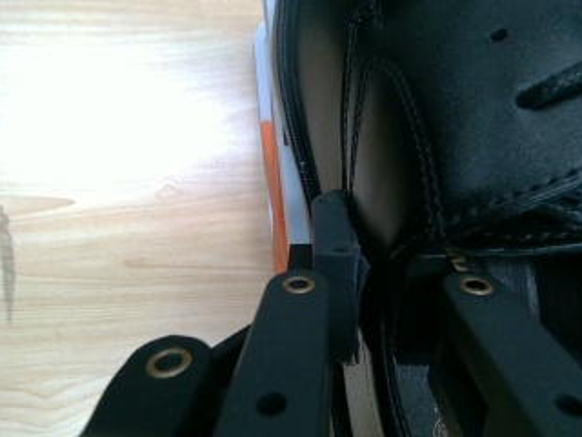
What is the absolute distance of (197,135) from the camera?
33.4 cm

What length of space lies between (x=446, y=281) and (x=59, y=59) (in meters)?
0.350

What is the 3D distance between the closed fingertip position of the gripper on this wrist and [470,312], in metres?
0.047

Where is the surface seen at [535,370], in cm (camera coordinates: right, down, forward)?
(3.5, 2.2, 5.3)

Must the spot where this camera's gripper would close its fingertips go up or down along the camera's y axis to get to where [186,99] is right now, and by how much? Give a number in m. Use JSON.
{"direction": "up", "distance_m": 0.100}

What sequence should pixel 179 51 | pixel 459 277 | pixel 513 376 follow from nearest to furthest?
1. pixel 513 376
2. pixel 459 277
3. pixel 179 51

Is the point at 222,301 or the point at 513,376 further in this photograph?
the point at 222,301

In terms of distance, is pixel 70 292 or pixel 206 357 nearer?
pixel 206 357

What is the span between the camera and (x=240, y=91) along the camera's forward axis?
1.094ft

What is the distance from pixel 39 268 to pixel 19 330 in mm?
53

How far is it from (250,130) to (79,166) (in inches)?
5.47

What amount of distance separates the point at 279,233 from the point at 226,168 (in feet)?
0.235

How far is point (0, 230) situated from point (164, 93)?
0.167 meters

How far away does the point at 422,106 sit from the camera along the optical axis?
84mm

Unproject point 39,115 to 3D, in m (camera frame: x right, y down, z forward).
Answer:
(-0.196, -0.080, 0.323)

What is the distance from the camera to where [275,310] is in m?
0.070

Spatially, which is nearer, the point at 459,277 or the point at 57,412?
the point at 459,277

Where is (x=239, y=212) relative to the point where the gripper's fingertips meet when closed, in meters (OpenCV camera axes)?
(-0.062, -0.007, 0.231)

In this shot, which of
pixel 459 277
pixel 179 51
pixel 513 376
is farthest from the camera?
pixel 179 51

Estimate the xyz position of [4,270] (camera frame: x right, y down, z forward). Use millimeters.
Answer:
(-227, 41, 331)

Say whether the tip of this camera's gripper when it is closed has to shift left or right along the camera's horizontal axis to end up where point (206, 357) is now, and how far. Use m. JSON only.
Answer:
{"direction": "left", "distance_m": 0.032}

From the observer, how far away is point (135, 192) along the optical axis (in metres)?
0.334

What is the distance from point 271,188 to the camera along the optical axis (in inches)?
13.20

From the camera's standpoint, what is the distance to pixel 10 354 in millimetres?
336

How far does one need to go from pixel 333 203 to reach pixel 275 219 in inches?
8.79

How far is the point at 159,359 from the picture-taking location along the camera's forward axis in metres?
0.063

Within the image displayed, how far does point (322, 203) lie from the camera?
11.4 cm
